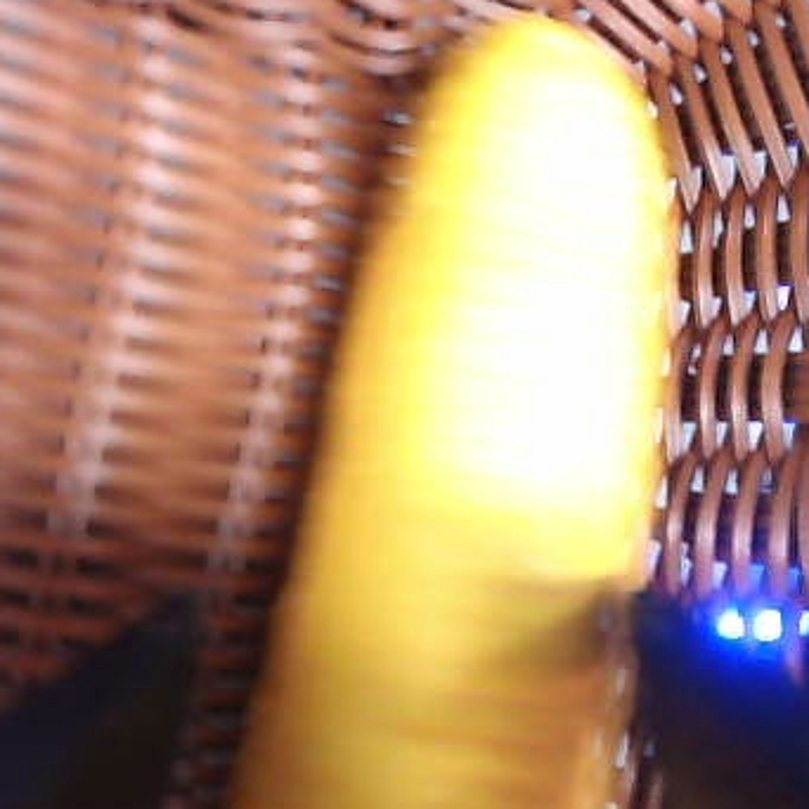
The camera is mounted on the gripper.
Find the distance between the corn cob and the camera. about 5 inches
